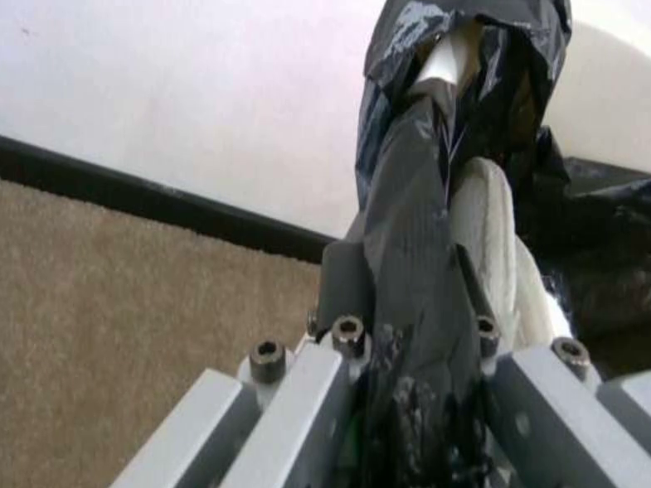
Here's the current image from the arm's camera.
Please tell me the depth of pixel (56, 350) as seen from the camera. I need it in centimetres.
It's roughly 41.4 centimetres from the lens.

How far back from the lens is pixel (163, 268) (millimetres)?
Looks like 494 millimetres.

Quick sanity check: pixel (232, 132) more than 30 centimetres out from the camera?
Yes.

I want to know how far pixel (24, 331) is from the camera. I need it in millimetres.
Its depth is about 409 millimetres.

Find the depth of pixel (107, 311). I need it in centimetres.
Somewhere near 44.8 centimetres.

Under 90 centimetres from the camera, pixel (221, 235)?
Yes.

